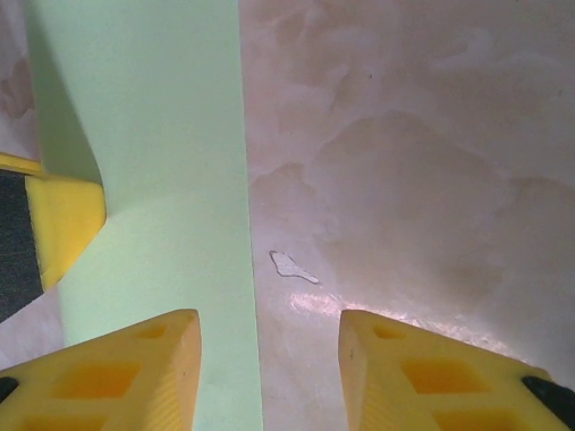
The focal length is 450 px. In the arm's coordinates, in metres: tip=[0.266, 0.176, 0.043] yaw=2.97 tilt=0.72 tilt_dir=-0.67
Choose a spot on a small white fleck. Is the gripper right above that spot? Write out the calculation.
Small white fleck: pixel (294, 269)
Spot straight below the gripper: (347, 281)
Error right in the picture ≈ -0.016 m
Error up in the picture ≈ 0.000 m
Picture right, in the arm's axes = (cos(yaw), sin(yaw)) = (cos(2.97), sin(2.97)) = (-0.985, 0.171)
Picture up, in the arm's axes = (-sin(yaw), cos(yaw)) = (-0.171, -0.985)
Move = error right * picture right + error up * picture up = -0.016 * (-0.985, 0.171) + 0.000 * (-0.171, -0.985) = (0.016, -0.003) m
Goal = tip + move = (0.266, 0.176) + (0.016, -0.003) = (0.282, 0.173) m
Length of the move = sqrt(0.016^2 + (-0.003)^2) = 0.016 m
Lined up (within 0.02 m)? 0.016 < 0.02, so yes
